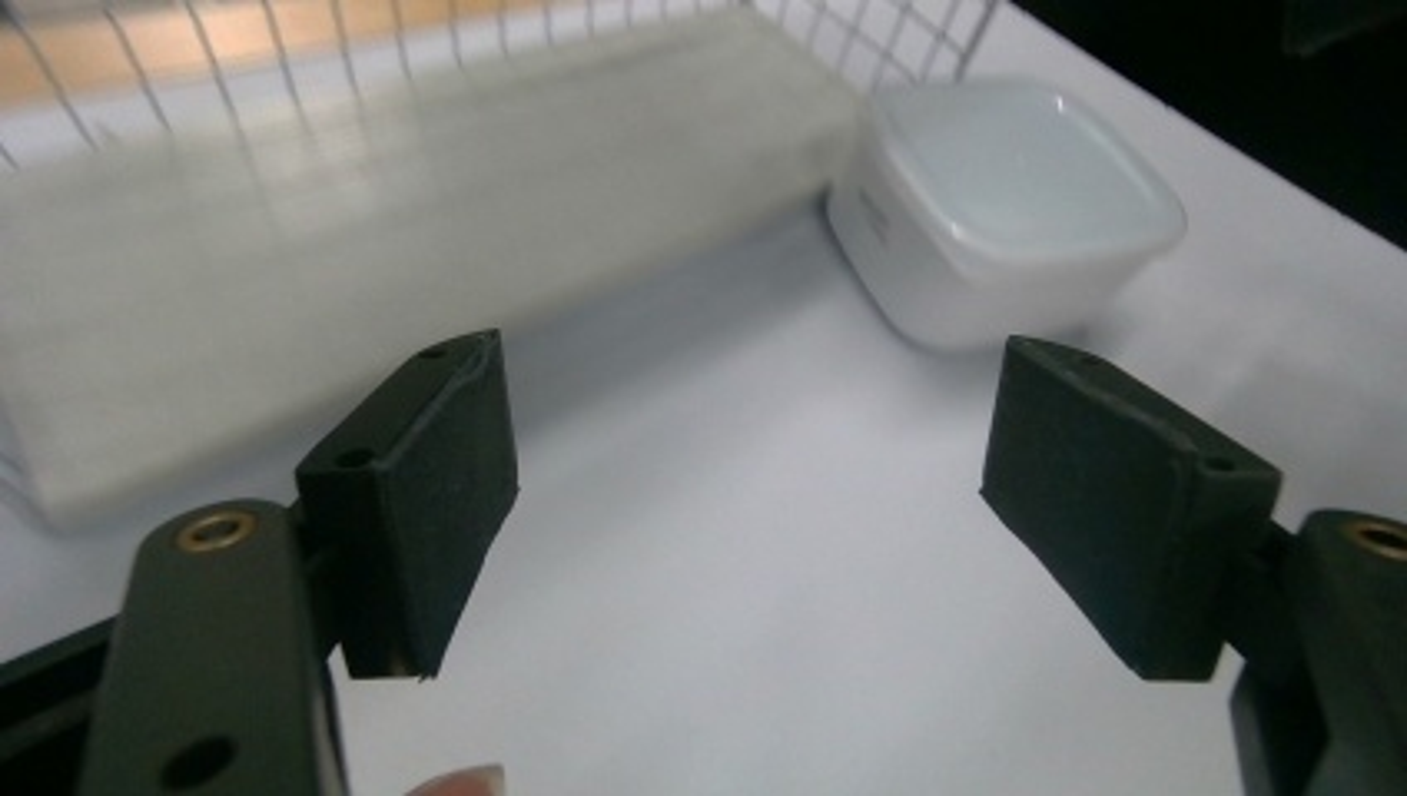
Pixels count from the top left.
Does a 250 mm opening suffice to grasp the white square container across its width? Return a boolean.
true

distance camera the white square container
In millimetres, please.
275

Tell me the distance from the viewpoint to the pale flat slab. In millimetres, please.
294

